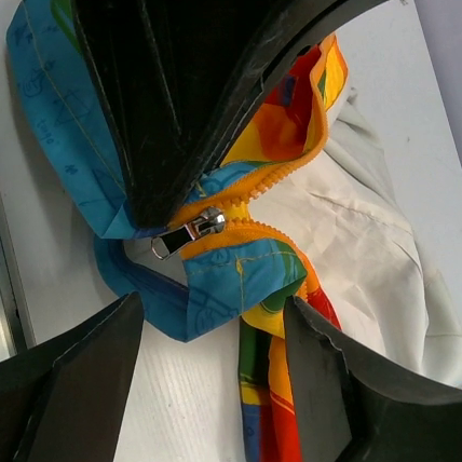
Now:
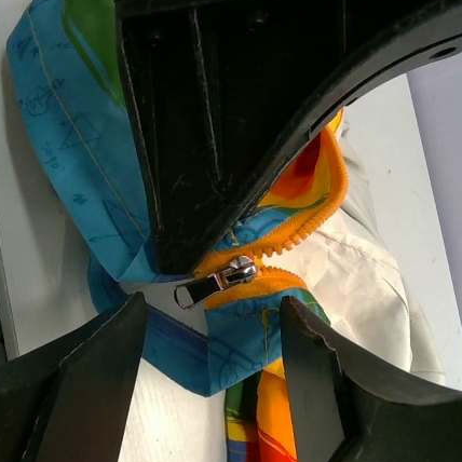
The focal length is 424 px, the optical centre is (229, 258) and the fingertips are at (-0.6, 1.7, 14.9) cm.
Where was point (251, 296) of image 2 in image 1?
[225, 246]
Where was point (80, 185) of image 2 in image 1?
[72, 156]
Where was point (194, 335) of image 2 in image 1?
[179, 287]
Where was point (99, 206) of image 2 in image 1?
[89, 175]
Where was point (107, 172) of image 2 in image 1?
[96, 143]
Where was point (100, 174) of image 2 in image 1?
[90, 146]
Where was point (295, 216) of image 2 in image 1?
[262, 167]
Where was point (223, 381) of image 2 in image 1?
[200, 326]
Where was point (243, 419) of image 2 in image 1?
[256, 384]
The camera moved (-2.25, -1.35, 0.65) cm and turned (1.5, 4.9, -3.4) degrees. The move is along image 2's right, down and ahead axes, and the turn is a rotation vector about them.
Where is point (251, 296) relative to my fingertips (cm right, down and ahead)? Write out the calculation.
In image 1: (225, 246)
Lens distortion: small
Corrected for the turn = (225, 246) rotated by (-1.5, -4.9, 3.4) degrees = (189, 256)
Shift in x = 189 - 251 = -62 px
Pixels from centre = 189 - 229 = -40 px
Depth = (focal length * move right - pixels from centre * move ahead) / shift = (424 * (-2.25) - (-40) * 0.65) / (-62) = (-954 - (-26)) / (-62) = -928 / (-62) = 15.0 cm
Right of the camera = (x - centre x) * depth / focal length = (251 - 229) * 15.0 / 424 = 0.8 cm
Down from the camera = (y - centre y) * depth / focal length = (296 - 258) * 15.0 / 424 = 1.3 cm
Offset = (right, down, depth) - fingertips = (0.8, 1.3, 15.0) - (-0.6, 1.7, 14.9) = (1.4, -0.4, 0.1) cm
Between the fingers? yes
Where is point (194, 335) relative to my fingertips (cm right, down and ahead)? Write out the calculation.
In image 1: (179, 287)
Lens distortion: small
Corrected for the turn = (179, 287) rotated by (-1.5, -4.9, 3.4) degrees = (140, 295)
Shift in x = 140 - 194 = -54 px
Pixels from centre = 140 - 229 = -89 px
Depth = (focal length * move right - pixels from centre * move ahead) / shift = (424 * (-2.25) - (-89) * 0.65) / (-54) = (-954 - (-57.85)) / (-54) = -896.15 / (-54) = 16.6 cm
Right of the camera = (x - centre x) * depth / focal length = (194 - 229) * 16.6 / 424 = -1.4 cm
Down from the camera = (y - centre y) * depth / focal length = (335 - 258) * 16.6 / 424 = 3.0 cm
Offset = (right, down, depth) - fingertips = (-1.4, 3.0, 16.6) - (-0.6, 1.7, 14.9) = (-0.8, 1.3, 1.7) cm
Between the fingers? no
